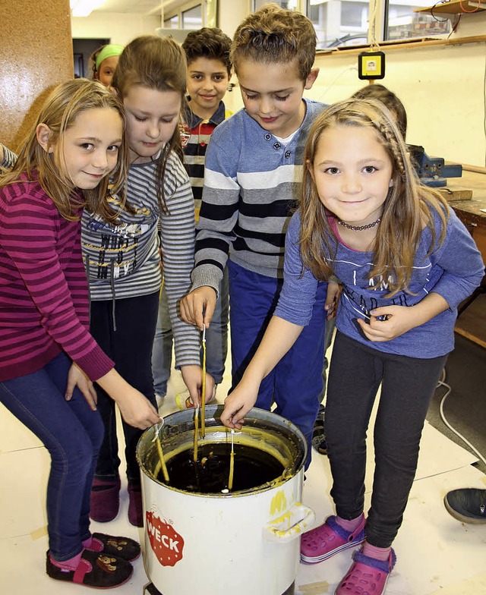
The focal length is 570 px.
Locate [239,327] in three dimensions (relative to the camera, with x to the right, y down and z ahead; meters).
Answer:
(-0.01, 0.08, 1.46)

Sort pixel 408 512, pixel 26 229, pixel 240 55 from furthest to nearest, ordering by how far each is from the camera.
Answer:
pixel 408 512 → pixel 240 55 → pixel 26 229

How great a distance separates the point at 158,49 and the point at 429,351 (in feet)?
2.71

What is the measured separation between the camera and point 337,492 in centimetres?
135

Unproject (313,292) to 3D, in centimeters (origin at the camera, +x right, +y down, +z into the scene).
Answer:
(15, -1, 121)

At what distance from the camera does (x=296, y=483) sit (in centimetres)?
102

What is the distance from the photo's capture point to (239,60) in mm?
1228

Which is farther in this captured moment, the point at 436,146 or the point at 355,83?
the point at 355,83

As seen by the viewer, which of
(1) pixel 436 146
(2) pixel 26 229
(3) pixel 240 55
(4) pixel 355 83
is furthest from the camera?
(4) pixel 355 83

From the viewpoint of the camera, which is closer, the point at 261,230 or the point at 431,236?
the point at 431,236

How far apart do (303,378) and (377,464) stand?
27 centimetres

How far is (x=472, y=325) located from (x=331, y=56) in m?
3.12

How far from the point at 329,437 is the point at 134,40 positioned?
961 mm

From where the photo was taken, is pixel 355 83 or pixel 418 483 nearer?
pixel 418 483

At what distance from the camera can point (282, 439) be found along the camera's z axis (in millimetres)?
1160

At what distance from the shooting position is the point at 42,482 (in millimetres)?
1619

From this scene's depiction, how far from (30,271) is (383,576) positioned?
0.99 metres

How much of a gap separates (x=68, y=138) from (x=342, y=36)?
441 cm

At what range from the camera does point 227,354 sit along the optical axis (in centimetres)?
245

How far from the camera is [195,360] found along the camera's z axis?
4.16 ft

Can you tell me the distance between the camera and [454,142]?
3.33 meters

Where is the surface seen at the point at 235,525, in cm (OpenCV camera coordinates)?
(-1, 38, 95)

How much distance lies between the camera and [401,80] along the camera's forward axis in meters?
3.73
